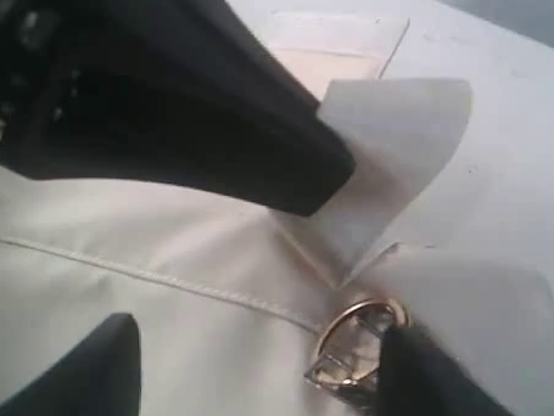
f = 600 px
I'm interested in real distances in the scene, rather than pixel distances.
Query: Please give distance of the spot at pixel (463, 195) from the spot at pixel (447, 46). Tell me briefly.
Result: Roughly 13 cm in a straight line.
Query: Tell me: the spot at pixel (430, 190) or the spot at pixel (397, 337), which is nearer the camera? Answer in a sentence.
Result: The spot at pixel (397, 337) is in front.
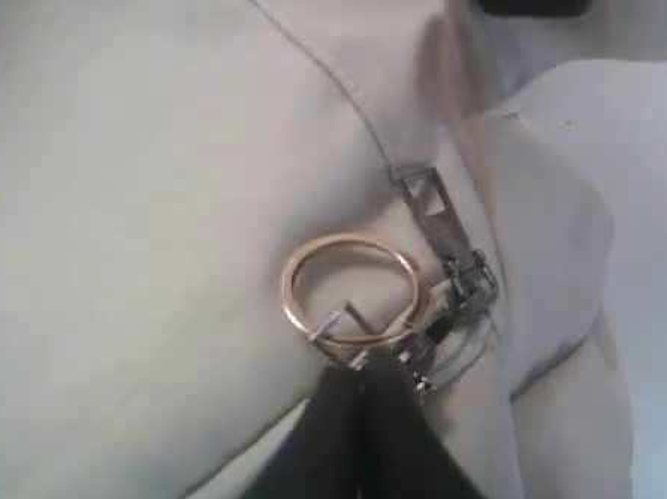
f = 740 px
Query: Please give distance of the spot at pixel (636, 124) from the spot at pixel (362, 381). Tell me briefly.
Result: Roughly 36 cm in a straight line.
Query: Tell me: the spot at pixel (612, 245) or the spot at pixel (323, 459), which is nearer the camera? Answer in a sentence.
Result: The spot at pixel (323, 459) is in front.
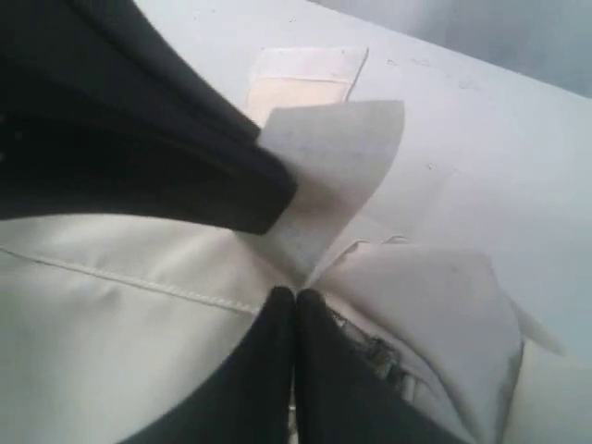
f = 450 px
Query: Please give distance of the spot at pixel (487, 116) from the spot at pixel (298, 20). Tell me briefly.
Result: Roughly 21 cm in a straight line.
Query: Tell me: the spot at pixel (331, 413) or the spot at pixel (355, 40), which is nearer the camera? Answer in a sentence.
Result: The spot at pixel (331, 413) is in front.
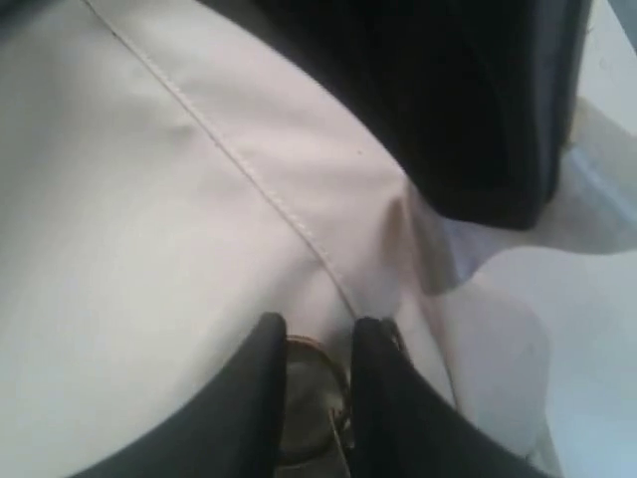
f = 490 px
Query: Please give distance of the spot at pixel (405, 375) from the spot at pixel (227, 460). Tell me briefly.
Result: Roughly 4 cm in a straight line.
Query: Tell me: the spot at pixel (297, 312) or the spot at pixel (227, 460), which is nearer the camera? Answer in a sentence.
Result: The spot at pixel (227, 460) is in front.
